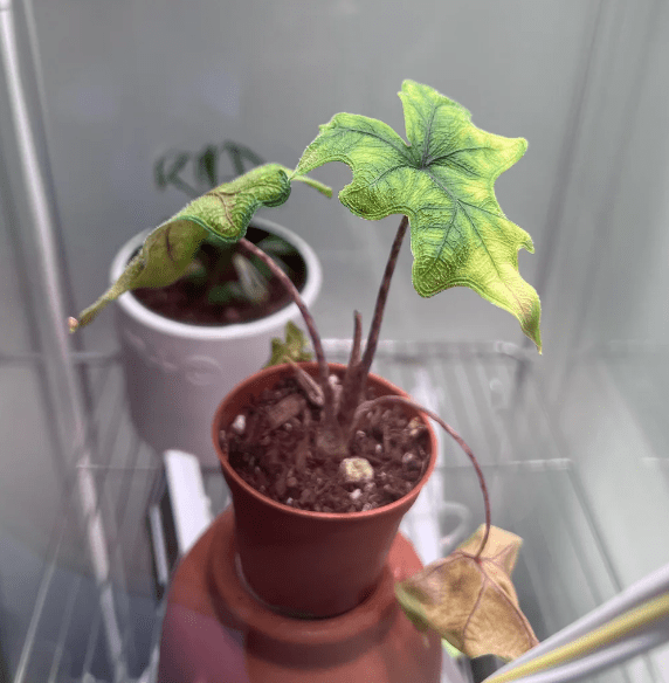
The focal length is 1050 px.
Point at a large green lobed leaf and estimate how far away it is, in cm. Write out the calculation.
Location: (438, 195)
Edges: (351, 114), (540, 347)
Span in pixels = sqrt((540 - 351)**2 + (347 - 114)**2) = 300 px
True span ~ 8.5 cm
Distance = focal length * true span / span in pixels = 1050 * 8.5 / 300 = 29.8 cm
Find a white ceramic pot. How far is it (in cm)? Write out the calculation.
Location: (193, 358)
Edges: (132, 421), (303, 241)
Span in pixels = sqrt((303 - 132)**2 + (421 - 241)**2) = 248 px
True span ~ 11.8 cm
Distance = focal length * true span / span in pixels = 1050 * 11.8 / 248 = 50.0 cm
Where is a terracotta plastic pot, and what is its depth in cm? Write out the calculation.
Location: (309, 538)
Edges: (255, 374), (339, 613)
Span in pixels = sqrt((339 - 255)**2 + (613 - 374)**2) = 253 px
True span ~ 8.6 cm
Distance = focal length * true span / span in pixels = 1050 * 8.6 / 253 = 35.7 cm
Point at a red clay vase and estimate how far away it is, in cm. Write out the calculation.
Location: (280, 640)
Edges: (165, 614), (439, 644)
Span in pixels = sqrt((439 - 165)**2 + (644 - 614)**2) = 276 px
True span ~ 9.8 cm
Distance = focal length * true span / span in pixels = 1050 * 9.8 / 276 = 37.3 cm
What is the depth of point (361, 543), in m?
0.348
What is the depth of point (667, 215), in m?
0.401
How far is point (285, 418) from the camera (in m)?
0.373
